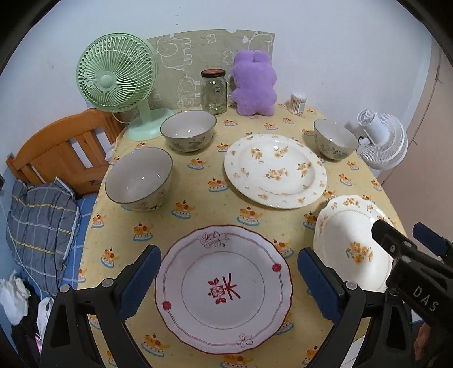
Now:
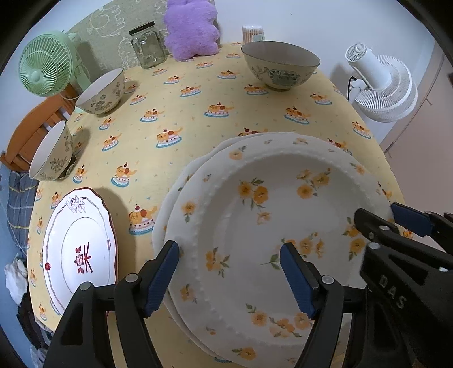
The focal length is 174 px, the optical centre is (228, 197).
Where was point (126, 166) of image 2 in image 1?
[250, 209]
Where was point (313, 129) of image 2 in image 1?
[355, 189]
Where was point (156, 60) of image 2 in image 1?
[218, 108]
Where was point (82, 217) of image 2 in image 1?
[217, 251]
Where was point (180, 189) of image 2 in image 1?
[321, 227]
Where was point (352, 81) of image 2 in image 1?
[360, 139]
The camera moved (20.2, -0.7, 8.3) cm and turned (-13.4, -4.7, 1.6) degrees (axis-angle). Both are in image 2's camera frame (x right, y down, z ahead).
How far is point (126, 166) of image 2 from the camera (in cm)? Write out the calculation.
Match in image 1: (250, 209)
Lens distortion: too large to triangulate
Estimated depth ≈ 20.9 cm
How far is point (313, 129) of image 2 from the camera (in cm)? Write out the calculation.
Match in image 1: (355, 189)
Lens distortion: too large to triangulate
Estimated depth ≈ 20.6 cm
